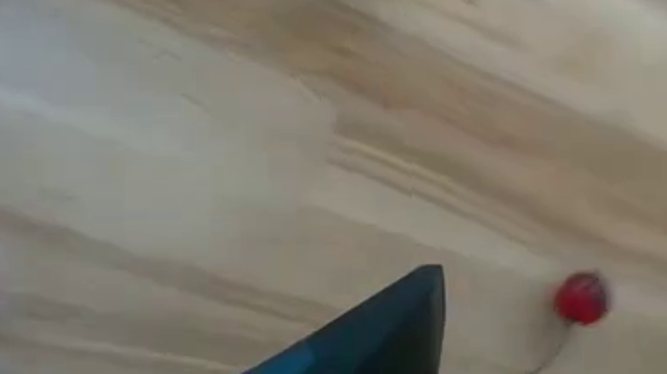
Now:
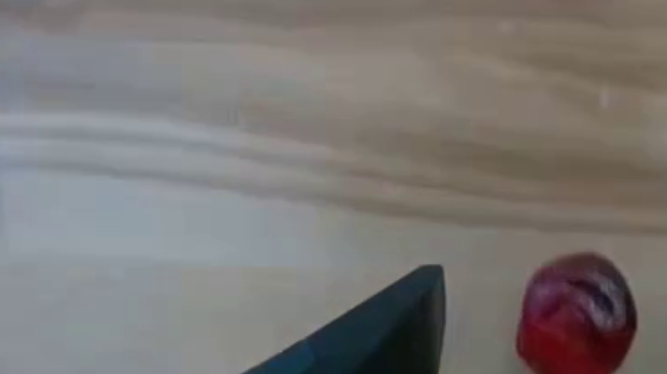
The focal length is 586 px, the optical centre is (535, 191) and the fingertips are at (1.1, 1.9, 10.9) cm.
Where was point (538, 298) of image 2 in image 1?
[578, 277]
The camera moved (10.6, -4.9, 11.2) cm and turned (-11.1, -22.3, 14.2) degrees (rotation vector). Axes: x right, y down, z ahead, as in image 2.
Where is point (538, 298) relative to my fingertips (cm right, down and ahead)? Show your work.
In image 1: (578, 277)
Lens distortion: small
Without the rotation = (578, 277) rotated by (11.1, 22.3, -14.2) degrees = (832, 121)
Shift in x = 832 - 538 = 294 px
Pixels from centre = 832 - 535 = 297 px
Depth = (focal length · move right - pixels from centre · move ahead) / shift = (586 · 10.6 - 297 · 11.2) / 294 = (6211.6 - 3326.4) / 294 = 2885.2 / 294 = 9.8 cm
Right of the camera = (x - centre x) · depth / focal length = (538 - 535) · 9.8 / 586 = 0.1 cm
Down from the camera = (y - centre y) · depth / focal length = (298 - 191) · 9.8 / 586 = 1.8 cm
From the fingertips = (right, down, depth) - fingertips = (0.1, 1.8, 9.8) - (1.1, 1.9, 10.9) = (-1.0, -0.1, -1.1) cm
If I closed now, would that point be between the fingertips? yes
